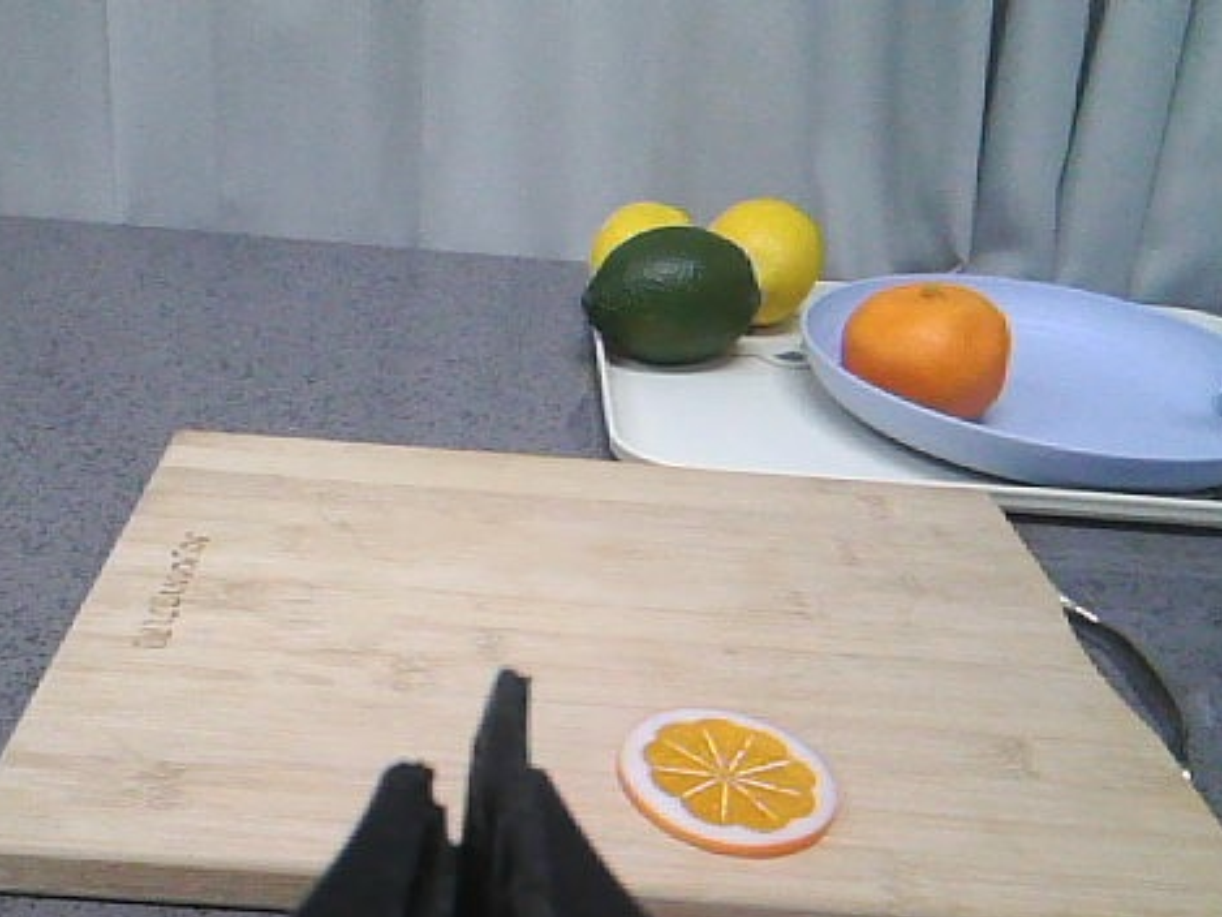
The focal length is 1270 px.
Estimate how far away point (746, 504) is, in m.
0.49
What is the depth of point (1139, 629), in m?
0.47
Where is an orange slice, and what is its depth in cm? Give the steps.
Position in the image: (712, 775)
Edges: (624, 748), (832, 817)
Span in pixels = √((832 − 624)² + (817 − 748)²) = 219 px
Real span ≈ 5.7 cm
Depth = focal length × real span / span in pixels = 1270 × 5.7 / 219 = 33.1 cm
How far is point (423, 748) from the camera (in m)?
0.35
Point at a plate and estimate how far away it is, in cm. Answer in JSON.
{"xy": [1111, 405], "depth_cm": 64.5}
